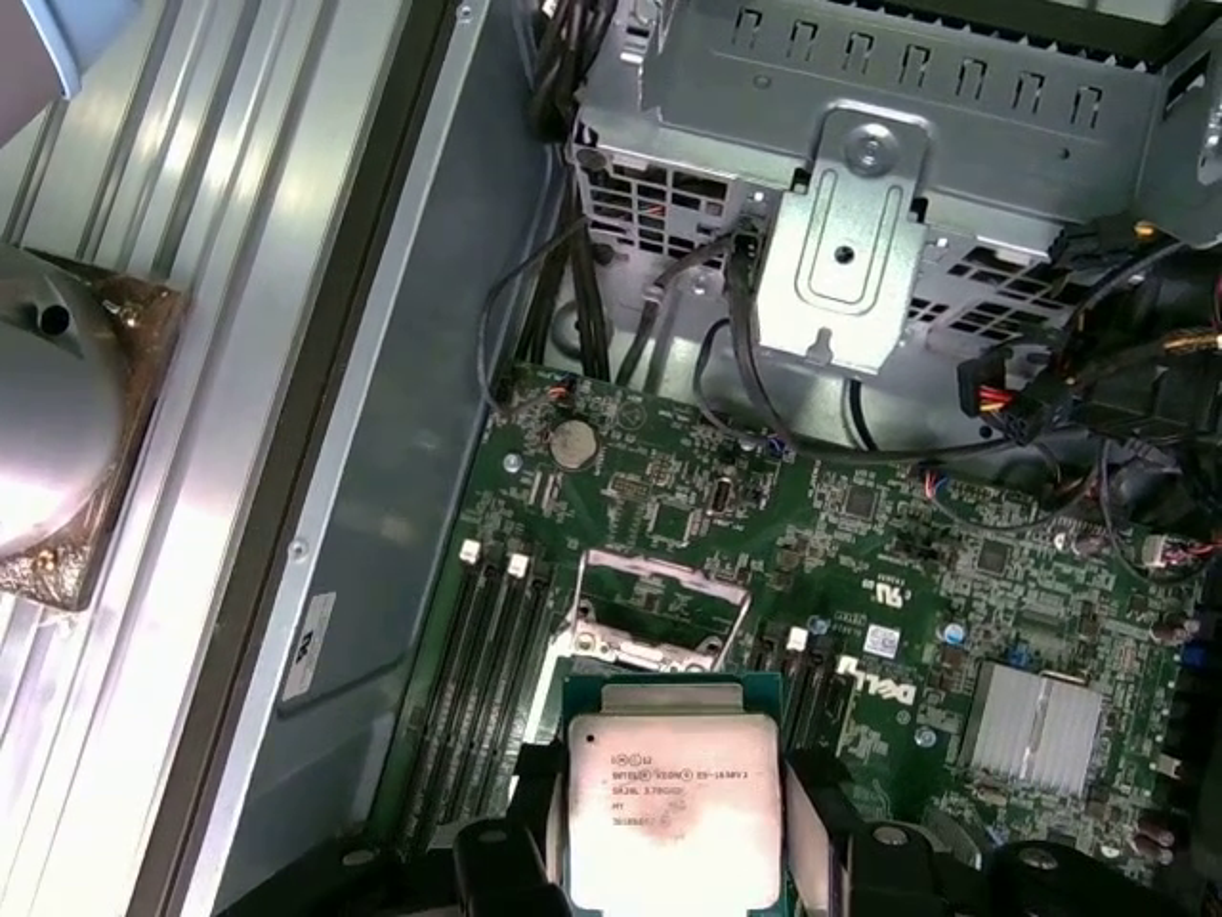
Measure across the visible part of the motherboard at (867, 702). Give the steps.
True size ≈ 31.0 cm
Edge pixels: (431, 599), (1174, 775)
Size in the image = √((1174 − 431)² + (775 − 599)²) = 764 px
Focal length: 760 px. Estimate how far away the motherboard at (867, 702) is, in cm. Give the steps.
Depth = focal length × true size ÷ size in the image = 760 × 31.0 ÷ 764 = 30.8 cm
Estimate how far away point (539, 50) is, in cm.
25.4
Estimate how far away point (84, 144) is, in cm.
38.0
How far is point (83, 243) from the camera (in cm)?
37.5
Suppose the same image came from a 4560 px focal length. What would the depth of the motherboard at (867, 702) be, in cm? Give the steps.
Depth = focal length × true size ÷ size in the image = 4560 × 31.0 ÷ 764 = 185.0 cm
